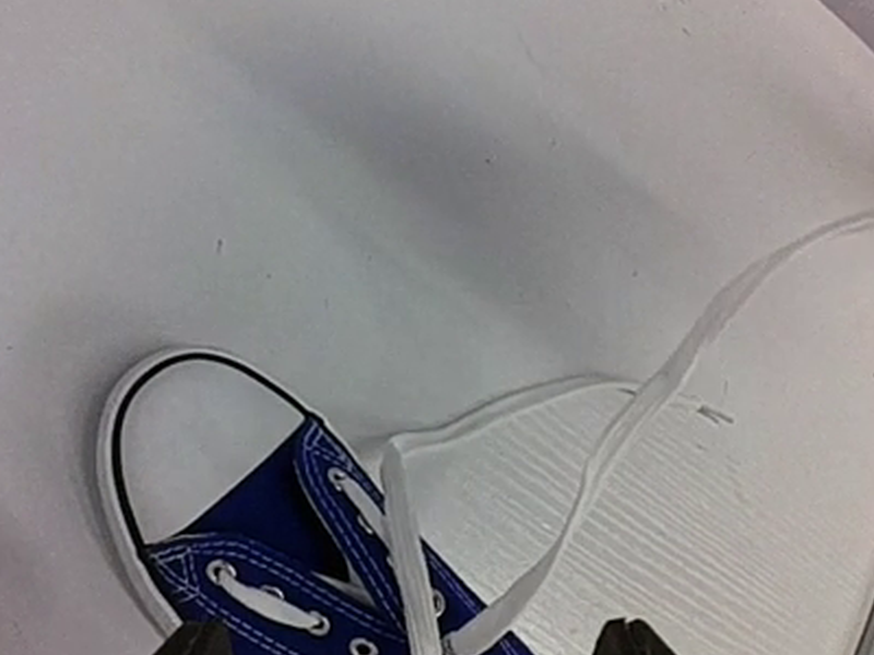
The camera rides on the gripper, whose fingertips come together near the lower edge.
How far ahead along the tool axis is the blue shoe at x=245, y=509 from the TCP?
10.8 cm
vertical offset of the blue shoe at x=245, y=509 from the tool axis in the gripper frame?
7.6 cm down
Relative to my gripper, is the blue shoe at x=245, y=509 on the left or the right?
left
